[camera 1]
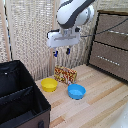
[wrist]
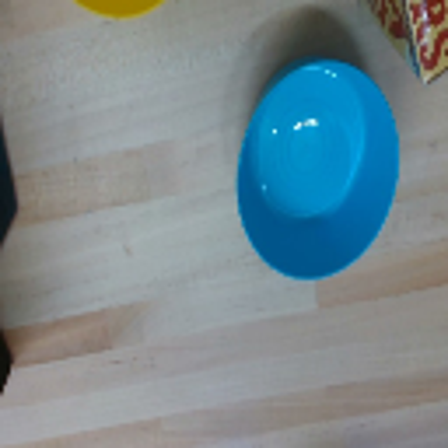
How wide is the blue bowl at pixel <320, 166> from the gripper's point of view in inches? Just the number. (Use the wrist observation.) 4.7
